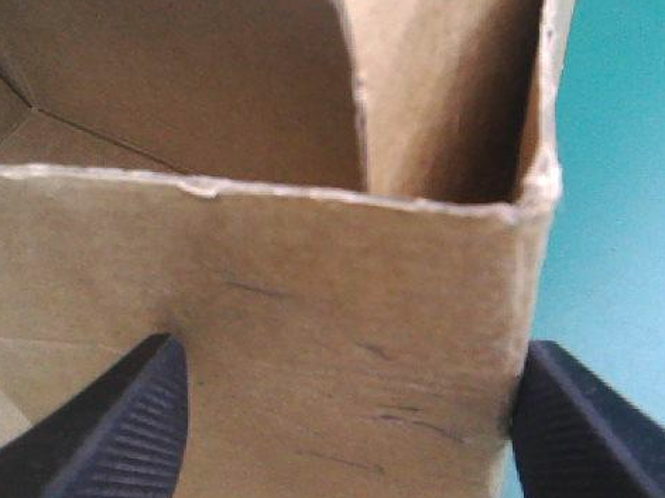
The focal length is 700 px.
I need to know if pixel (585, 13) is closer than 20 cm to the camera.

No

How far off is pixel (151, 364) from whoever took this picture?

Depth: 10.6 cm.

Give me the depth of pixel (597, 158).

30.2 cm, roughly.

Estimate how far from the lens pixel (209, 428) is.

I'd estimate 15.1 cm.

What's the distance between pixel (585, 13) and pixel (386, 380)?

Roughly 28.5 cm.

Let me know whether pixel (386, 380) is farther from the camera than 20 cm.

No

